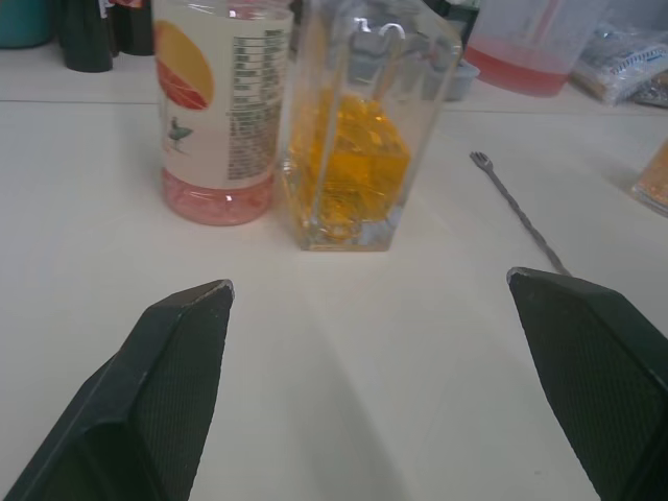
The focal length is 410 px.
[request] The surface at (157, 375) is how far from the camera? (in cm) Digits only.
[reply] 6.2
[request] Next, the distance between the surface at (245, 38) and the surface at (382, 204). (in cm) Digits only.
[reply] 10.0
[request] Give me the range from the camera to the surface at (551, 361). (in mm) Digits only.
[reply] 83
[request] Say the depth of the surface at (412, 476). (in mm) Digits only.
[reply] 136
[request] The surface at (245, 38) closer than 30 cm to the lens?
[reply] yep
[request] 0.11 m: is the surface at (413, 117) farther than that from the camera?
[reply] yep
